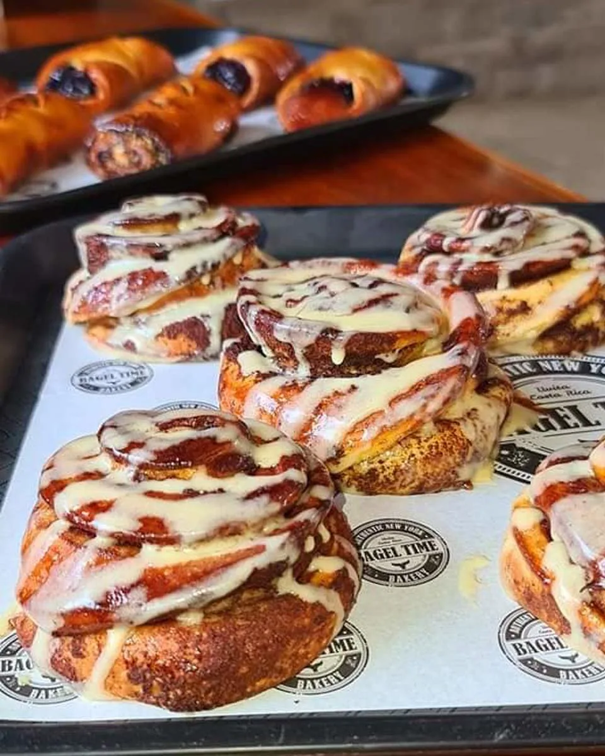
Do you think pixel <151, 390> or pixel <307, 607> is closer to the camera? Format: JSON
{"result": "pixel <307, 607>"}
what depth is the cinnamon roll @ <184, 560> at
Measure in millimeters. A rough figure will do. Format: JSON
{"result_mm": 527}
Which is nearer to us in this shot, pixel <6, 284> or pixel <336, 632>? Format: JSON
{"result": "pixel <336, 632>"}
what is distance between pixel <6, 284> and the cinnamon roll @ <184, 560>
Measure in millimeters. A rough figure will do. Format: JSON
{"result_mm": 266}
